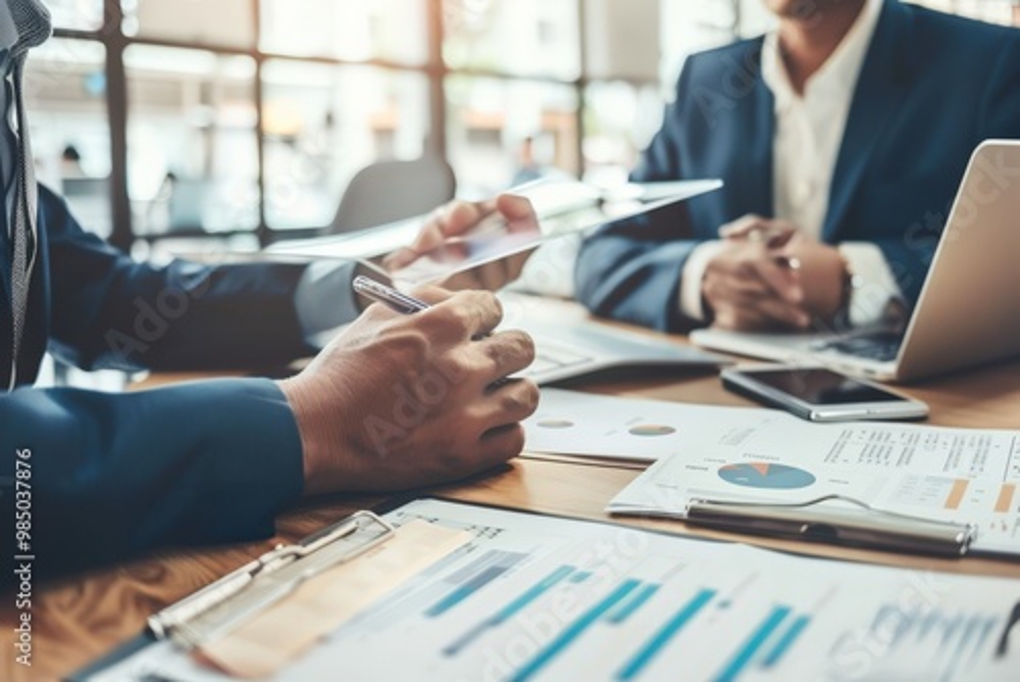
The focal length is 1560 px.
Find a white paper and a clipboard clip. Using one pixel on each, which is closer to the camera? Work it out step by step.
White paper: pixel (549, 221), depth ≈ 104.7 cm
Clipboard clip: pixel (835, 525), depth ≈ 75.5 cm
Compare the depths: 75.5 < 104.7
Answer: clipboard clip
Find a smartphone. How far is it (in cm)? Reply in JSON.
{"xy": [821, 393], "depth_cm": 100.5}
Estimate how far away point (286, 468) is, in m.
0.808
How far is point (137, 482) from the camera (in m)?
0.775
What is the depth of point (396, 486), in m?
0.846
